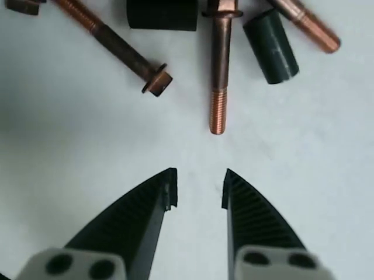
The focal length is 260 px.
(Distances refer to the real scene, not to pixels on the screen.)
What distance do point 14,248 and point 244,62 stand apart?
0.761ft

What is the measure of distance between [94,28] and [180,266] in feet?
0.614

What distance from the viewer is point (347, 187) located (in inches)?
7.18

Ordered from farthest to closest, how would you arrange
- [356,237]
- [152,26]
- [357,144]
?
[356,237], [357,144], [152,26]

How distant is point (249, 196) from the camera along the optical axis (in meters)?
0.110

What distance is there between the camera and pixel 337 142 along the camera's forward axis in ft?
0.554

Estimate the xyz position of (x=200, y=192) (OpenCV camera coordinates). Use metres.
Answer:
(0.006, 0.038, 0.188)

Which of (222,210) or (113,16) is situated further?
(222,210)

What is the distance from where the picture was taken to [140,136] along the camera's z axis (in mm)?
171

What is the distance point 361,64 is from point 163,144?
0.414 feet

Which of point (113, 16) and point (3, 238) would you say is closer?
point (113, 16)

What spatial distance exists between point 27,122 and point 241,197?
0.470 ft

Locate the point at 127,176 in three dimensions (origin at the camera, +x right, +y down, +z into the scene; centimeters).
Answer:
(-4.5, 2.5, 18.4)

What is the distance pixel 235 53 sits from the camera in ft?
0.488

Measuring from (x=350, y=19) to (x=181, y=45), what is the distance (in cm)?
9.1

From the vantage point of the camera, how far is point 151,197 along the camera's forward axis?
0.111 m

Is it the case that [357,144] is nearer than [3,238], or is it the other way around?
[357,144]

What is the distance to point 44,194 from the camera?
0.193 metres

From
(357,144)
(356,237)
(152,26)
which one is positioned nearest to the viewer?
(152,26)

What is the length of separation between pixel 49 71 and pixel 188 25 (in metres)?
0.087

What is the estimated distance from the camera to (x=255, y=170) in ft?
0.589

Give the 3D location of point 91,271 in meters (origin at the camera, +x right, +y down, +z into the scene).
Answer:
(-0.027, 0.035, 0.070)

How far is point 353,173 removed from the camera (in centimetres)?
17.8
